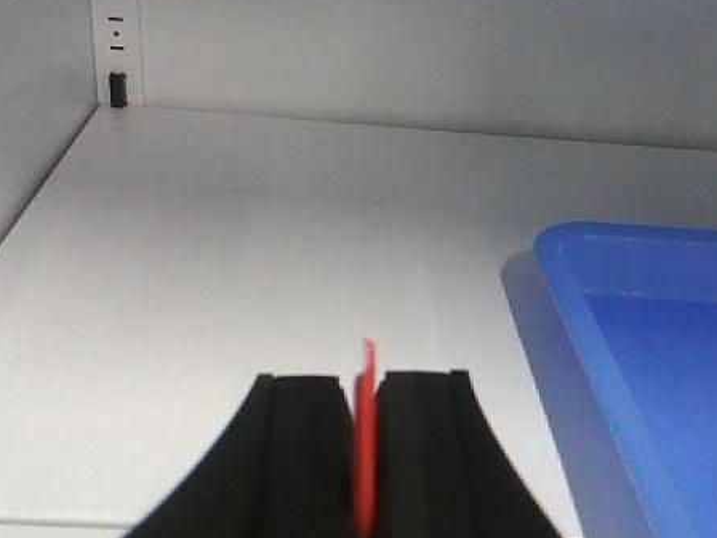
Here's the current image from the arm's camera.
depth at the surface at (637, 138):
57 centimetres.
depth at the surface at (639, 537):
27 centimetres.
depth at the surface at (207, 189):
45 centimetres.
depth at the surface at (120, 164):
47 centimetres.
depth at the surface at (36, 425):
29 centimetres.
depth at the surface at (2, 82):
38 centimetres.
